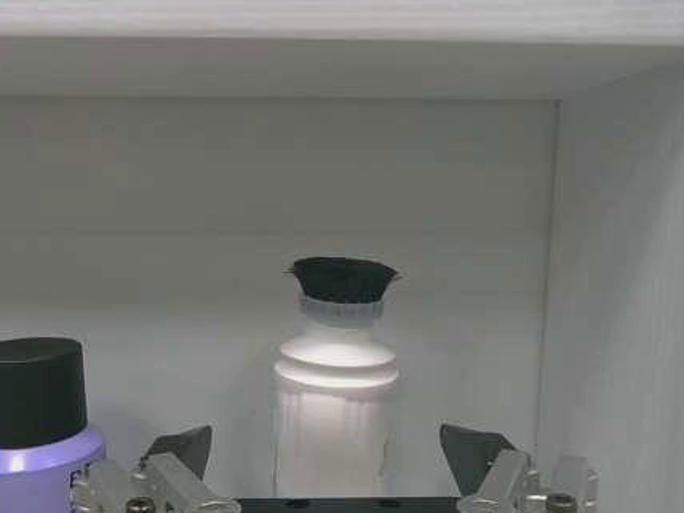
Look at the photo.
- Which is closest to the camera between the spot at pixel <414, 90> and the white bottle at <336, 385>?
- In this photo, of the spot at pixel <414, 90> and the white bottle at <336, 385>, the one closer to the camera is the white bottle at <336, 385>.
- So how far away from us is the spot at pixel <190, 222> in this picture?
- The distance between the lens and the spot at pixel <190, 222> is 9.8 in.
- How far is the spot at pixel <187, 197> from where the picture was taken?
- The camera is separated from the spot at pixel <187, 197> by 9.8 in.
- Which lies at a shorter distance from the camera: the spot at pixel <464, 202> or the spot at pixel <55, 456>?
- Comparing the spot at pixel <464, 202> with the spot at pixel <55, 456>, the nearer to the camera is the spot at pixel <55, 456>.
- Ranking the spot at pixel <151, 353> and the spot at pixel <604, 210> by distance from the camera, which comes out farther?
- For the spot at pixel <151, 353> versus the spot at pixel <604, 210>, the deeper object is the spot at pixel <151, 353>.
